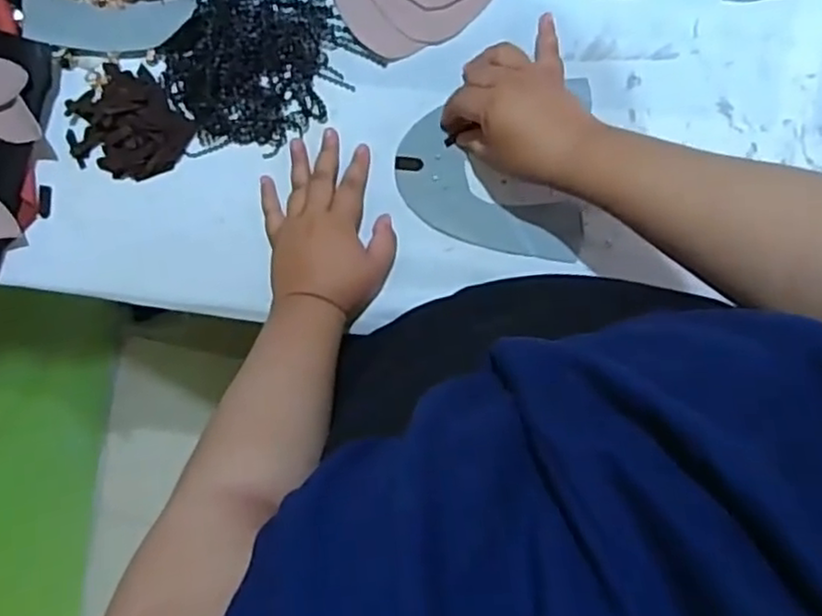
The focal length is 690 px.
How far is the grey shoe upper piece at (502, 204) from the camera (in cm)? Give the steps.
Endpoints: (399, 144), (574, 262)
Real span ≈ 18.8 cm
Span in pixels = √((574 − 399)² + (262 − 144)²) = 211 px
Depth = focal length × real span ÷ span in pixels = 690 × 18.8 ÷ 211 = 61.5 cm
